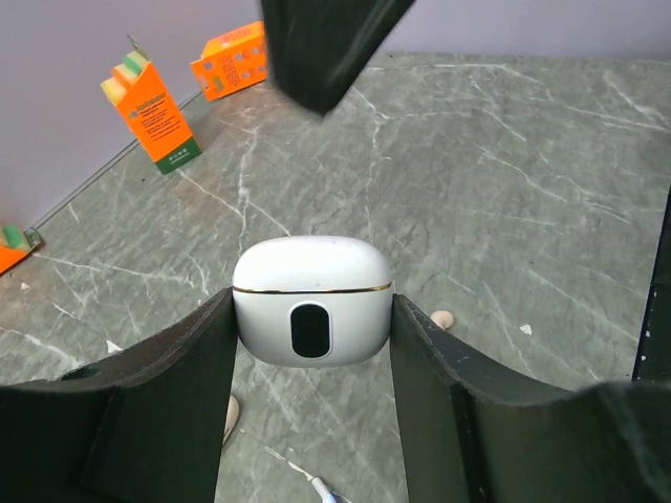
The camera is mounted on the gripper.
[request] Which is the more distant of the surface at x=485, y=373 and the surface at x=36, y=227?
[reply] The surface at x=36, y=227
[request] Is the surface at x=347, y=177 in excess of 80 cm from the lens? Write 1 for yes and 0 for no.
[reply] 0
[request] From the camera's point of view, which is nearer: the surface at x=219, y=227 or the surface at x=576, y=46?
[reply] The surface at x=219, y=227
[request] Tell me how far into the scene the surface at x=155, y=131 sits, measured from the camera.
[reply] 55.3 cm
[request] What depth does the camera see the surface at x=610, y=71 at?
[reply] 50.8 cm
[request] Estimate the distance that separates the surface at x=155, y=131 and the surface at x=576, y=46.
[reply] 59.8 cm
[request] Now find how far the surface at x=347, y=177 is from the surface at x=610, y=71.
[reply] 35.7 cm
